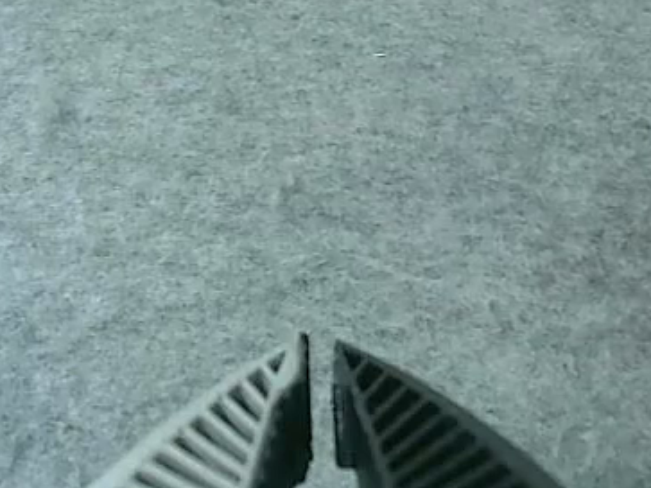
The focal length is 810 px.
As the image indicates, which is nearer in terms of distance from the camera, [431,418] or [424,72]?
[431,418]

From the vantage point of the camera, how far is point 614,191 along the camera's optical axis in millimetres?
321

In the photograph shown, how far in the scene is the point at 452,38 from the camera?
38.0 centimetres

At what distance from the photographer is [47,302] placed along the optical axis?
30.2cm

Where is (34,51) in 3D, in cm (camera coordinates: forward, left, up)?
(39.0, 13.5, 9.0)

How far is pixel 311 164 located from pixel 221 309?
0.076 meters

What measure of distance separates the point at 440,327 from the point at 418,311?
1.0 centimetres

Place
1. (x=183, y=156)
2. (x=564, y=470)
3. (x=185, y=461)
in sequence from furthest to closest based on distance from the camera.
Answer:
(x=183, y=156) > (x=564, y=470) > (x=185, y=461)

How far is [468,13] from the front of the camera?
15.53 inches

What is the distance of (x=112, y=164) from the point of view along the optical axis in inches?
13.50

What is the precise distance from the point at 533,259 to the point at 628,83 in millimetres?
119

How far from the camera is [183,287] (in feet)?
0.991

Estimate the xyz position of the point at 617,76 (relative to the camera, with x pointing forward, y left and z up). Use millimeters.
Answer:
(367, -136, 78)

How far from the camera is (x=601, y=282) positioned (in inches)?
11.50

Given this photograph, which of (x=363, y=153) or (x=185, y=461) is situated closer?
(x=185, y=461)

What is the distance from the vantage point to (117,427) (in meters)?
0.270

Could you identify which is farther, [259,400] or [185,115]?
[185,115]

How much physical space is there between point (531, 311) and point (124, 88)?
207 mm

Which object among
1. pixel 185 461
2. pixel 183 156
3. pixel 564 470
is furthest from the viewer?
pixel 183 156

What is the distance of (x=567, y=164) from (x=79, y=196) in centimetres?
19.9

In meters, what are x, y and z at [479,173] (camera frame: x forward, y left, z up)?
(0.328, -0.063, 0.029)

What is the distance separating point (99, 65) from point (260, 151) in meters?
0.096

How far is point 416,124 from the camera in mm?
346
